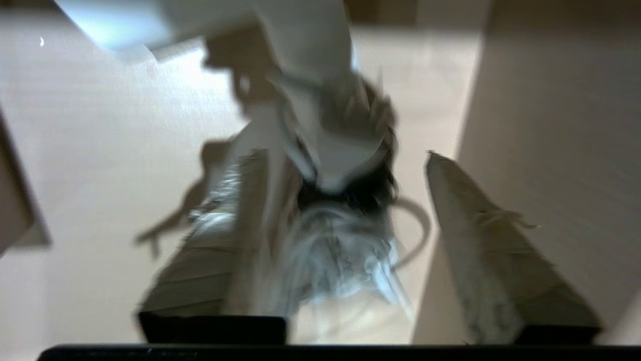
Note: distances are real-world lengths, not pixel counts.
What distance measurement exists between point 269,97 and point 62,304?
231mm

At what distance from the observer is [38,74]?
7.38 inches

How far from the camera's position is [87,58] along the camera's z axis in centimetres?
18.9

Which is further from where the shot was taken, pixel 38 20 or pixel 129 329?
pixel 129 329

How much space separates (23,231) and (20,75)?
10.6cm

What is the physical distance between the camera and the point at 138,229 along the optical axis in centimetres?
24.1

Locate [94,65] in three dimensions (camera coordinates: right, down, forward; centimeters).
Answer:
(-13.6, -6.9, 19.1)

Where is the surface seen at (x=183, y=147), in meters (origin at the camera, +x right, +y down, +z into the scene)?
(-0.096, -0.023, 0.223)

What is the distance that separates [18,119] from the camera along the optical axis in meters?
0.194

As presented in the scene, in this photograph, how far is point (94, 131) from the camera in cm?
20.6

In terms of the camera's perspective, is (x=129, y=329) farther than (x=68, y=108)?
Yes

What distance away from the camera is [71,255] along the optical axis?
0.777 ft

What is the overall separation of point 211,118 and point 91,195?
0.100 metres

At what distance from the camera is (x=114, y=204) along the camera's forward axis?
228 mm

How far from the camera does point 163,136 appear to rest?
0.217 metres

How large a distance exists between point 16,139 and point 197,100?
0.367ft

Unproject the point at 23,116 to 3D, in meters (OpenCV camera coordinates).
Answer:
(-0.181, -0.039, 0.194)

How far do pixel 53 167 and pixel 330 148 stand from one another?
0.186m

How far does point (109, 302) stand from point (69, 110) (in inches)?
6.14

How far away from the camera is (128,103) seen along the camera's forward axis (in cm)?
20.4

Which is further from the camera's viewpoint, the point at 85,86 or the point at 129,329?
the point at 129,329
